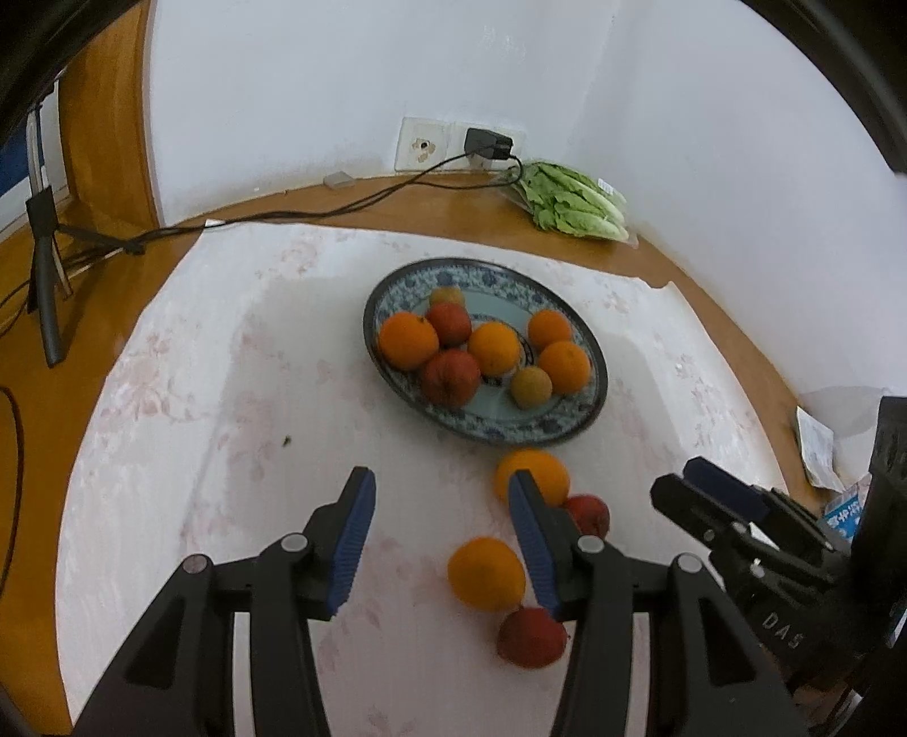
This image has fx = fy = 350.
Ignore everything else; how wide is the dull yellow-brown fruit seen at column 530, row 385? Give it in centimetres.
2.6 centimeters
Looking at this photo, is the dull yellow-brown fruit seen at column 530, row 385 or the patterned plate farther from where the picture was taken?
The patterned plate
